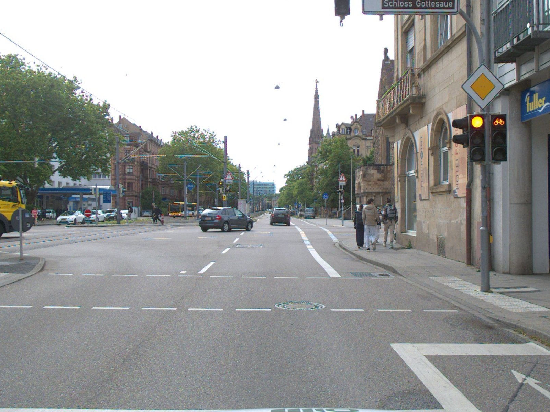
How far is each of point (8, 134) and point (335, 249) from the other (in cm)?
5931

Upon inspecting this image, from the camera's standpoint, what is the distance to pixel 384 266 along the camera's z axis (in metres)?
14.8

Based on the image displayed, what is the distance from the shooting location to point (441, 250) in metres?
16.1

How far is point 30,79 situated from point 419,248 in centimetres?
5893

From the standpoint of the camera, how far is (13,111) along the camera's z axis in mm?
75632

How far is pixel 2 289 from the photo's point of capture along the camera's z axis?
378 inches

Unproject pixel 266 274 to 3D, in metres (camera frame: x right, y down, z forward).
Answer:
(-0.19, 1.48, 12.69)

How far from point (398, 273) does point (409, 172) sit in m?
8.14

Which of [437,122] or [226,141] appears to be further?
[226,141]

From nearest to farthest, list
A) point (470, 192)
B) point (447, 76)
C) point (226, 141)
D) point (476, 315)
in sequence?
1. point (476, 315)
2. point (470, 192)
3. point (447, 76)
4. point (226, 141)

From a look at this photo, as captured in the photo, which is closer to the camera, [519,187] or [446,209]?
[519,187]

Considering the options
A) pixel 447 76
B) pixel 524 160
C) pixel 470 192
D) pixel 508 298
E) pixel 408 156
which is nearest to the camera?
pixel 508 298

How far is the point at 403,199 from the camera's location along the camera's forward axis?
2102 cm

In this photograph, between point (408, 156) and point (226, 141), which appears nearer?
point (408, 156)

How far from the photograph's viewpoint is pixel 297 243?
78.7 ft

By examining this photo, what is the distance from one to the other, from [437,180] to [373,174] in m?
56.0

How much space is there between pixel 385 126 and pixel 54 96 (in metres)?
55.1

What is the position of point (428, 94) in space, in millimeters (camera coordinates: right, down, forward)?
(4784, -3315, 17193)

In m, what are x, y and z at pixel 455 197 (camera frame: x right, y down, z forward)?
(4.84, -0.23, 14.80)

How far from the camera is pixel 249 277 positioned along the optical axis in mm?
11933

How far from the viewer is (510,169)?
12.2 m

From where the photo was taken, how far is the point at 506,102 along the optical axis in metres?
12.3

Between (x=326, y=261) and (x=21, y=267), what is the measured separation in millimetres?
8102
